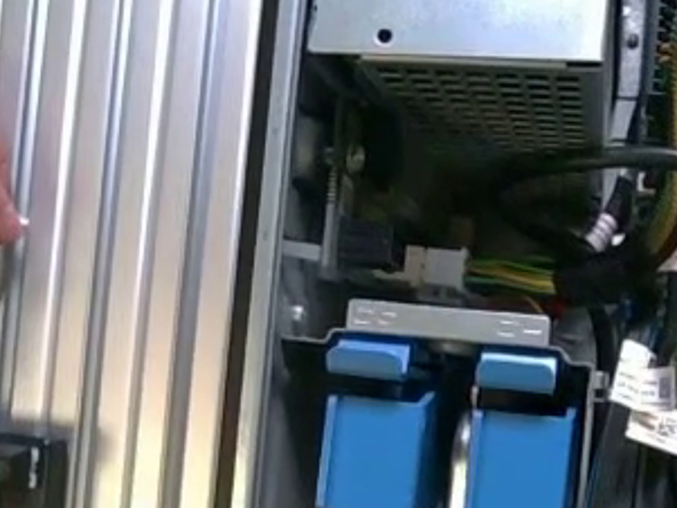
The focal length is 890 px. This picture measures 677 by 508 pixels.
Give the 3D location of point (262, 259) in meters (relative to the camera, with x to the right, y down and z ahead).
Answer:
(-0.015, 0.002, 0.190)

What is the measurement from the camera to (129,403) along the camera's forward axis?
387 millimetres

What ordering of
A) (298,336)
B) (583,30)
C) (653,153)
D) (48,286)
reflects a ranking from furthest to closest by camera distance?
1. (48,286)
2. (653,153)
3. (298,336)
4. (583,30)

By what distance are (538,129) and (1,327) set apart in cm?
27.5

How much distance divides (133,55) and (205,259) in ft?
0.32

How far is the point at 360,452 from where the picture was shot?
7.52 inches

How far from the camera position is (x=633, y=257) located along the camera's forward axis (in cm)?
24.5

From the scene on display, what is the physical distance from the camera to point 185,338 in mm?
384

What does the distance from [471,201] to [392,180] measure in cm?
8.2

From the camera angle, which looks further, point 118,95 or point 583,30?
point 118,95

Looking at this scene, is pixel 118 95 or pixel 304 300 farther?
pixel 118 95

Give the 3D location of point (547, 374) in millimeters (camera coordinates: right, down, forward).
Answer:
(43, 25, 177)

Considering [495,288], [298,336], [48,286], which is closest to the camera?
[298,336]

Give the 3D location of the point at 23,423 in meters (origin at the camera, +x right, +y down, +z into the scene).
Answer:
(-0.136, 0.075, 0.398)

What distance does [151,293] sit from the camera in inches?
15.41

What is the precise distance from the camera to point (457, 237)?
314mm

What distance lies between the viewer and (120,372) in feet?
1.28

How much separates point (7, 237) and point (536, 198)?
0.23m

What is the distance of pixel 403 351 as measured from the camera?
0.19 m

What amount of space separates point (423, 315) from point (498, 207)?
0.335ft

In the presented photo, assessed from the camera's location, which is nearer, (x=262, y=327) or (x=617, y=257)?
(x=262, y=327)

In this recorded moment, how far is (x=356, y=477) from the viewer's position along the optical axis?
7.49 inches

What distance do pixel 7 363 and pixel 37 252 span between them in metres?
0.05
